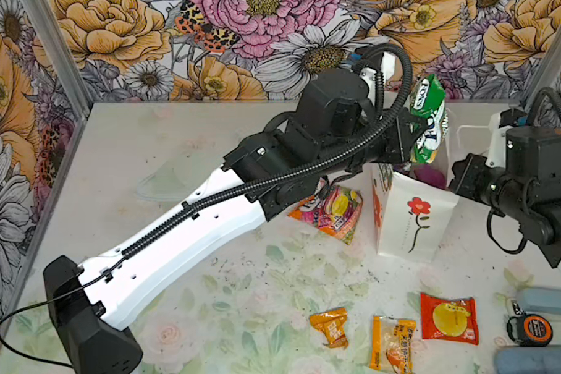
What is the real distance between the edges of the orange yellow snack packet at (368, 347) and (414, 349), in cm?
7.9
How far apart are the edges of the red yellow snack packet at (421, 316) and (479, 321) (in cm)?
10.5
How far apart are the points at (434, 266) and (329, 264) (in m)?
0.212
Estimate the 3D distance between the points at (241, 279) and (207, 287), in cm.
6.8
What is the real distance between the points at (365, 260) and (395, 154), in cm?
44.7
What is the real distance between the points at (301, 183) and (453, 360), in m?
0.564
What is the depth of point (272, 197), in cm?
47.4
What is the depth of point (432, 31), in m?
1.103
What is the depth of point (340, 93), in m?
0.478
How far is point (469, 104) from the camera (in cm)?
128.2
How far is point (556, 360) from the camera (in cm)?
80.4
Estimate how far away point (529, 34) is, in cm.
112.4
